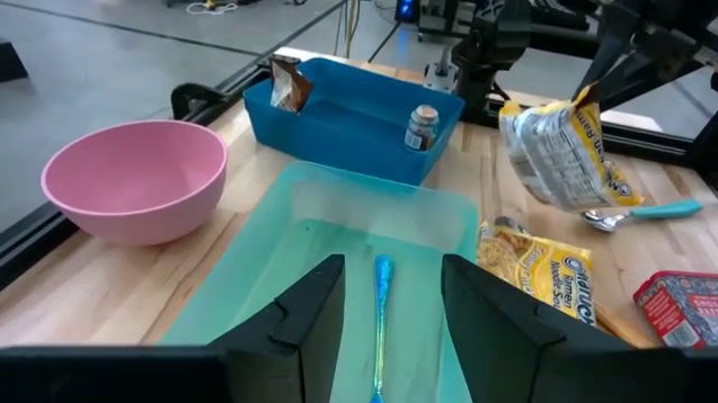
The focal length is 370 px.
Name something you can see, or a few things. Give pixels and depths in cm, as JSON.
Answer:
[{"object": "yellow ramen packet", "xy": [558, 151], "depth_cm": 33.2}, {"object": "table", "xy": [478, 179], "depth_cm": 48.7}, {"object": "spoon", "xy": [382, 294], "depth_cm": 32.5}]

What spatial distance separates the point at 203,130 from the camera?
0.383 m

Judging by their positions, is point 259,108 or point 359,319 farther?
point 259,108

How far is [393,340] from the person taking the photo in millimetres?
299

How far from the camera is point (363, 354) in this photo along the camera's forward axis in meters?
0.288

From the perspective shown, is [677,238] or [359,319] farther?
[677,238]

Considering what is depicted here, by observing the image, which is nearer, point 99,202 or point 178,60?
point 99,202

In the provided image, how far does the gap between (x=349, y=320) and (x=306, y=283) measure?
24.0 cm

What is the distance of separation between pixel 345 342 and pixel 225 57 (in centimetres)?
325.7

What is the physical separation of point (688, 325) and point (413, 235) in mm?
240

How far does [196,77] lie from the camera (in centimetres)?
272.7

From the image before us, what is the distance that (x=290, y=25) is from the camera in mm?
3841

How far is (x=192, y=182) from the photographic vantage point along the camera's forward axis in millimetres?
401

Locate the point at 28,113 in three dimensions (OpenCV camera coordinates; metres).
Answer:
(-1.920, -0.514, 2.127)

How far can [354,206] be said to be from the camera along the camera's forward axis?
1.233 feet

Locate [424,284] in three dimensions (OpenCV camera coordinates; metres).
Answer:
(0.062, 0.078, 0.344)

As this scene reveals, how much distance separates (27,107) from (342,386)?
110.68 inches

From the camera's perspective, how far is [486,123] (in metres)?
0.604
